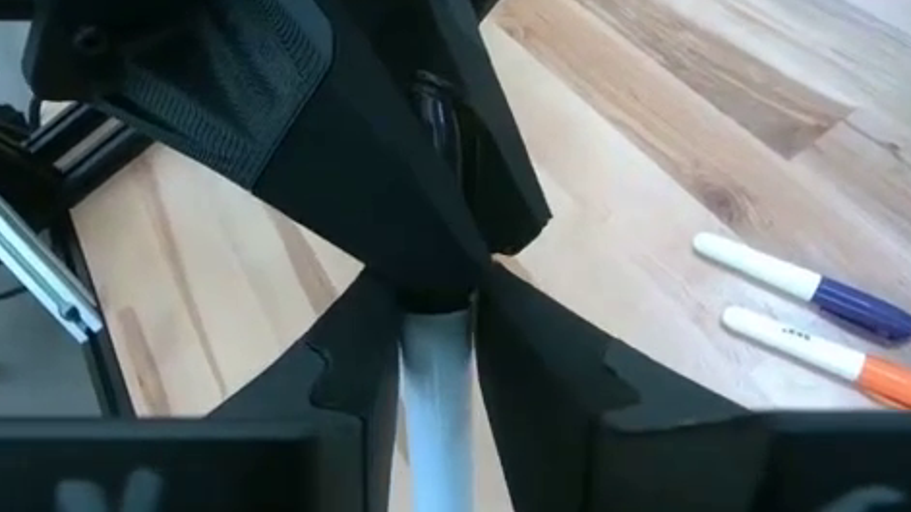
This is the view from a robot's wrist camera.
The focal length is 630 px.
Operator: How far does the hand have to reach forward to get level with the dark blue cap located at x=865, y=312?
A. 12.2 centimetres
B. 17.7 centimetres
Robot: A.
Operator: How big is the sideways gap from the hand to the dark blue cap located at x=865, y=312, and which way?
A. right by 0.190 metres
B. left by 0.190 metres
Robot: A.
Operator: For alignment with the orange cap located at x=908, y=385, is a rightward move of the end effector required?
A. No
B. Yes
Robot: B.
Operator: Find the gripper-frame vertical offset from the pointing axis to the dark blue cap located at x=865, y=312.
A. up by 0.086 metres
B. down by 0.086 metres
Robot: B.
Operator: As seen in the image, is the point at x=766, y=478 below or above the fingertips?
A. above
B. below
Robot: B.
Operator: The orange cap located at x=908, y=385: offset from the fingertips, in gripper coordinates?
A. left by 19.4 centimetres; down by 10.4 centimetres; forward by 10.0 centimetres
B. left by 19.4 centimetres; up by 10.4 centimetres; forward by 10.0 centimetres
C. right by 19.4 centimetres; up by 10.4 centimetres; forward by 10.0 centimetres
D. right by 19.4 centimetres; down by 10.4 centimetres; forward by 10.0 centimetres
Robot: D.
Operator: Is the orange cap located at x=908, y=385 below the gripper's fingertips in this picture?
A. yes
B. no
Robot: A.
